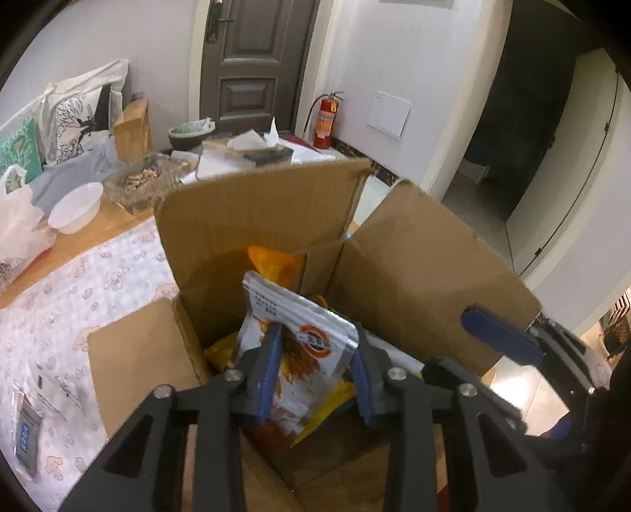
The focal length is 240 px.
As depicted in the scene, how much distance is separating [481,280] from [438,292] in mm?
33

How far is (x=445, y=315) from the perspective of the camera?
0.479 feet

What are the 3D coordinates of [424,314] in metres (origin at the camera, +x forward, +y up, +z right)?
(0.155, -0.034, 0.077)

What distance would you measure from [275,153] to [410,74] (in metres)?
1.407

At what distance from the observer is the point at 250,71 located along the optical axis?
1.374 metres

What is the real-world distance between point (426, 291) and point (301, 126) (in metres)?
2.162

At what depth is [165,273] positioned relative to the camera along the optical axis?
0.881 feet

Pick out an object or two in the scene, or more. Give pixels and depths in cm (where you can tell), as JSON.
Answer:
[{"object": "orange bag", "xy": [275, 264], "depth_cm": 16.0}, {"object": "white bowl", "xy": [77, 212]}, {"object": "glass dish", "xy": [145, 182]}, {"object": "floral tablecloth", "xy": [79, 299]}, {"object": "small packet", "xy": [28, 437]}, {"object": "open cardboard box", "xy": [417, 275], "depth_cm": 16.0}]

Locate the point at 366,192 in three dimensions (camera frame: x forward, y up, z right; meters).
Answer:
(1.514, 0.484, 0.343)

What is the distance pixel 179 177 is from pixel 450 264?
17.76 inches

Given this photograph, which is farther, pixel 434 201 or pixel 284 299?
pixel 434 201

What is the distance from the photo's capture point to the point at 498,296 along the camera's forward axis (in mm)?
128

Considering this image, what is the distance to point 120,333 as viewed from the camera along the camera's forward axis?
105 millimetres

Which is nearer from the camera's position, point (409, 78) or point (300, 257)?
point (300, 257)

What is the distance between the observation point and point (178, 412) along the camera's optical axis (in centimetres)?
6.2

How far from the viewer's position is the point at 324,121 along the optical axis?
1.652 metres

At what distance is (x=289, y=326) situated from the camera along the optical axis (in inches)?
4.62

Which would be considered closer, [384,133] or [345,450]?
[345,450]
